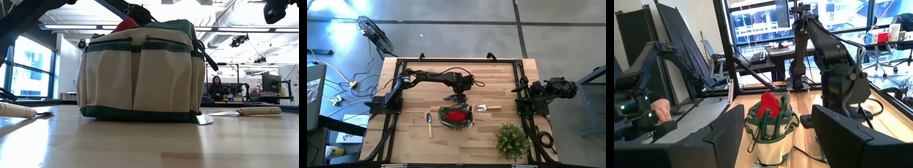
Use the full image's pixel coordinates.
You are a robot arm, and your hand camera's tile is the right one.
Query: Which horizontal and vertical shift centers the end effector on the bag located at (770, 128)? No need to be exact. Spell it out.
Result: Zero centimetres to the left, then eighteen centimetres down
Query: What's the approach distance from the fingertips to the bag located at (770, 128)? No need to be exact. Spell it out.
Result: Twenty-one centimetres
